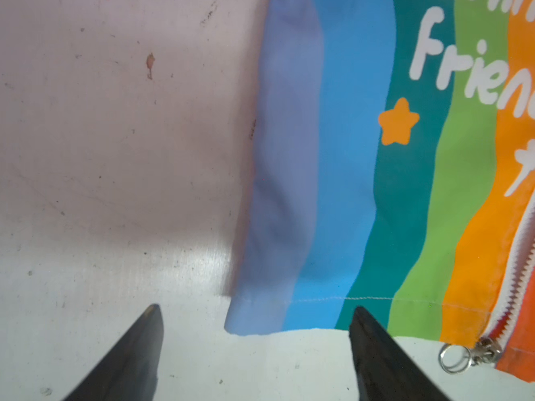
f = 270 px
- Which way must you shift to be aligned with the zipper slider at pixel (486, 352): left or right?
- right
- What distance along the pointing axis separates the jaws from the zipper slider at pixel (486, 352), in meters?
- 0.041 m
